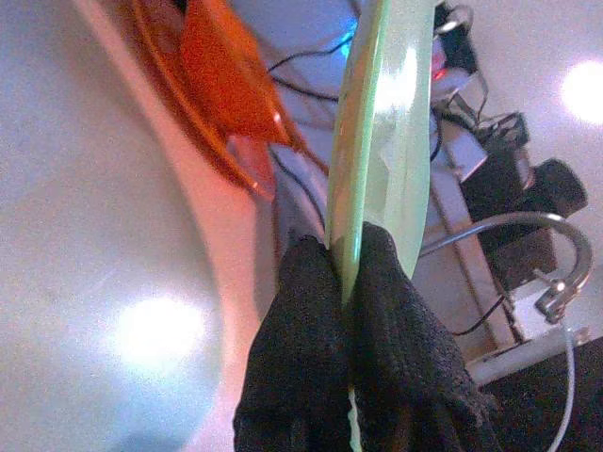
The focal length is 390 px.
distance from camera to pixel (445, 141)?
Options: 127 millimetres | 268 millimetres | 565 millimetres | 60 millimetres
565 millimetres
What's the range from the camera to the tap near (581, 255)?
Options: 641 millimetres | 898 millimetres | 457 millimetres | 1258 millimetres
457 millimetres
Pixel (570, 284) closer than 190 millimetres to the lens?
Options: No | Yes
No
